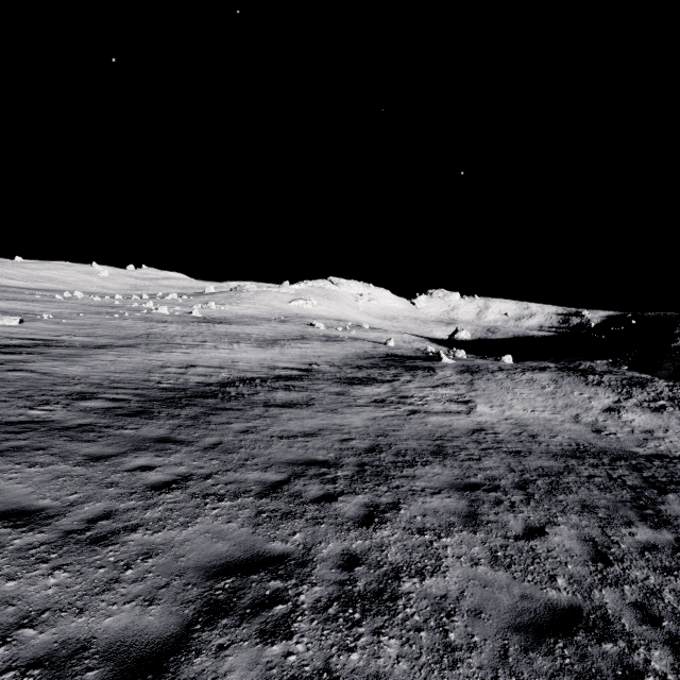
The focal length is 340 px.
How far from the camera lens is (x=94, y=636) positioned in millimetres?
3500

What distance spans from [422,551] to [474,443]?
7805 millimetres

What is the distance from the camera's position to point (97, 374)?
17.1 m

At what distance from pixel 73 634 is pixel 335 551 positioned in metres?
3.25

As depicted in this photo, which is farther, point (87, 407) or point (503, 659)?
point (87, 407)

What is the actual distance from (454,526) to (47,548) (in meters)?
6.52

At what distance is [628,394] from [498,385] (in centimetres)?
769

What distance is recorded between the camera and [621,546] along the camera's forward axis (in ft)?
20.9

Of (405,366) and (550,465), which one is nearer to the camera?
(550,465)

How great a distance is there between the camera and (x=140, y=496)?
20.8ft

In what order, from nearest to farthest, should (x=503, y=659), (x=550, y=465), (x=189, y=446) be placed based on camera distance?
1. (x=503, y=659)
2. (x=189, y=446)
3. (x=550, y=465)

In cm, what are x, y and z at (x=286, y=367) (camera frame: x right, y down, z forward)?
(-410, 207, 2600)

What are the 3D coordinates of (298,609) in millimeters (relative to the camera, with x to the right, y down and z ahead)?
(-511, 3277, 4137)

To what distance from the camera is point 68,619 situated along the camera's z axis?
366 centimetres

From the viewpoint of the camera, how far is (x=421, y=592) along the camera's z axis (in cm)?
465

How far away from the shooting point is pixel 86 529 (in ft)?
17.1

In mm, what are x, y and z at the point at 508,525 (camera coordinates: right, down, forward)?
(3339, 3677, 6742)

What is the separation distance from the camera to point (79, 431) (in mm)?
9406

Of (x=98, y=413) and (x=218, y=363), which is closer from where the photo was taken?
(x=98, y=413)

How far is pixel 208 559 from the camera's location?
4.86 metres

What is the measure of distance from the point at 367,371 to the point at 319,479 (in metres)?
19.5

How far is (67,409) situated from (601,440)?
2108 centimetres

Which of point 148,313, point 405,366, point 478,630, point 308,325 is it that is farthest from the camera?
point 308,325
